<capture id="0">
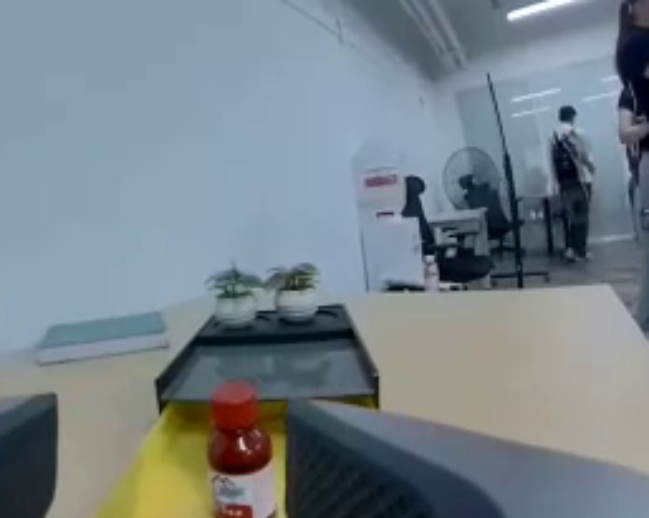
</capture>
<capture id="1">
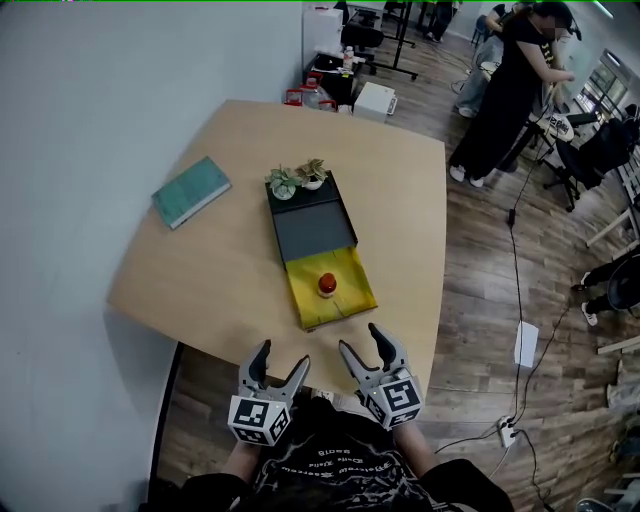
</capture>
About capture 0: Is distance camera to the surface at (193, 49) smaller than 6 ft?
yep
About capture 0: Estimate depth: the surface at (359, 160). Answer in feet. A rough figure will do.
about 8 ft
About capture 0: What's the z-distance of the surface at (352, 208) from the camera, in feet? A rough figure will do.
about 8 ft
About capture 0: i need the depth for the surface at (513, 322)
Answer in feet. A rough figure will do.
about 2 ft
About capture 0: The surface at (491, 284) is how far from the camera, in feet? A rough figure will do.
about 13 ft
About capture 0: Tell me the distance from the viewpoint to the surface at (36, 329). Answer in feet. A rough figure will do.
about 2 ft
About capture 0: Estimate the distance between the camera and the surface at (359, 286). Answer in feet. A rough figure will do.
about 8 ft
